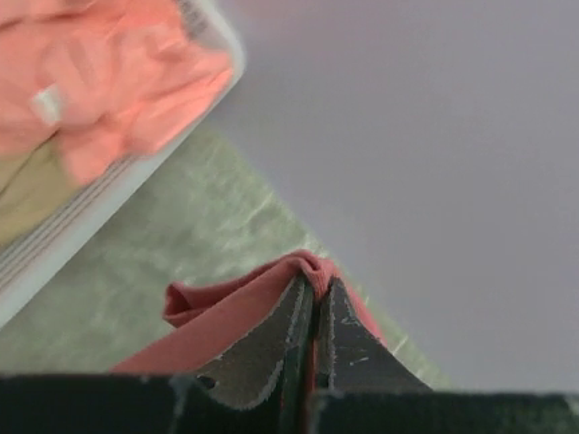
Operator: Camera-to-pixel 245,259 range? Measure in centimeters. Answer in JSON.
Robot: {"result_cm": 57.9}
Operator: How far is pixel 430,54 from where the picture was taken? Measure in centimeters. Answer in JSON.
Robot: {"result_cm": 41.3}
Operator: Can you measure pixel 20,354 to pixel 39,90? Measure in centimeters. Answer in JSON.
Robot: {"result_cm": 20.2}
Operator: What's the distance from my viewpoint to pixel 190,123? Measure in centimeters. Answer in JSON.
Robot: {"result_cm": 43.8}
